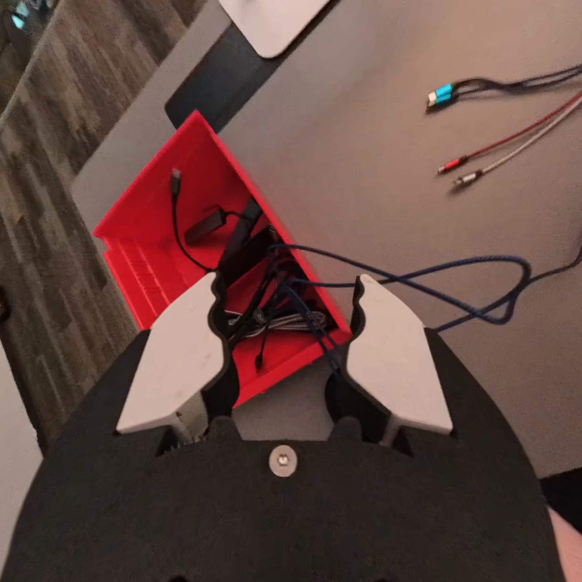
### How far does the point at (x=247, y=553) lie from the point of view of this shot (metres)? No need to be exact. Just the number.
0.04

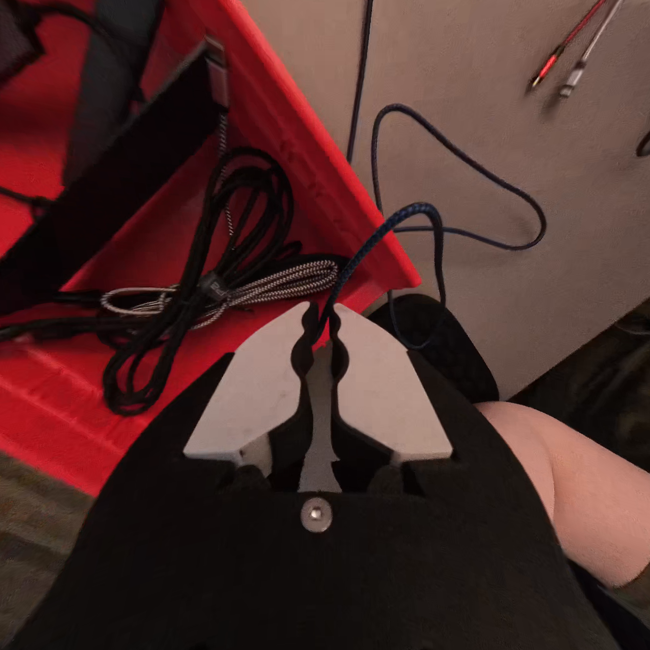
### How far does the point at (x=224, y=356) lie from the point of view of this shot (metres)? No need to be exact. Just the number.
0.09

